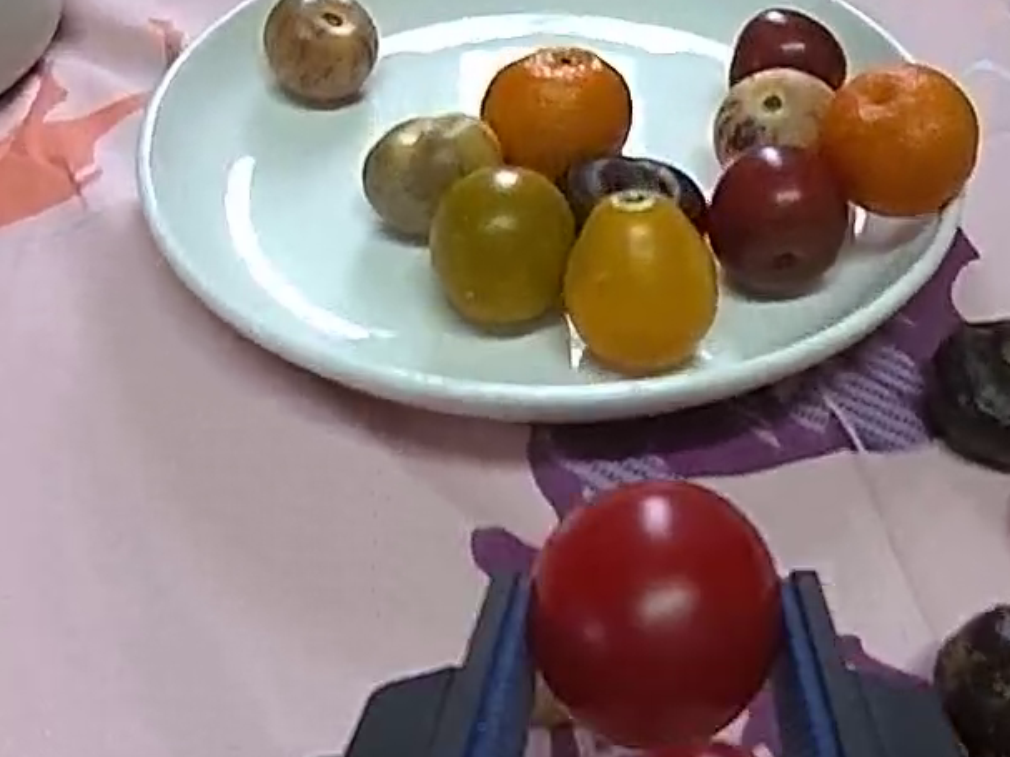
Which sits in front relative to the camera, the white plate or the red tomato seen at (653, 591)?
red tomato

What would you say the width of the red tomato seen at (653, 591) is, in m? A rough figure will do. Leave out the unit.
0.03

